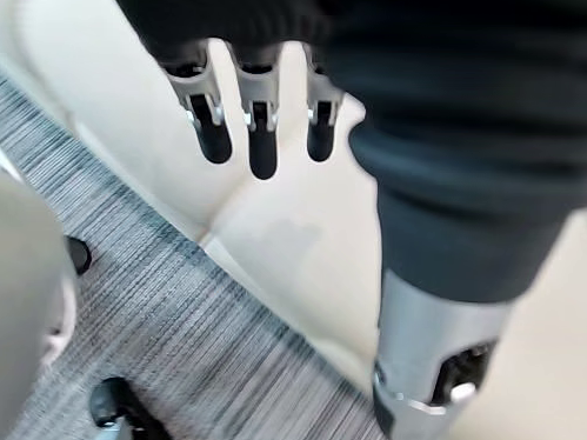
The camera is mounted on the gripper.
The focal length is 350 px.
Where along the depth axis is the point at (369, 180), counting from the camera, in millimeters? 255 millimeters
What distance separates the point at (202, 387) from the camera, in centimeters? 60.1 centimeters
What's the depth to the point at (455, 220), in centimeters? 5.6 centimeters
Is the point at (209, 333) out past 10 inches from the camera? yes
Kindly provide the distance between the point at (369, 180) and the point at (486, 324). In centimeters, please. 19.9 centimeters
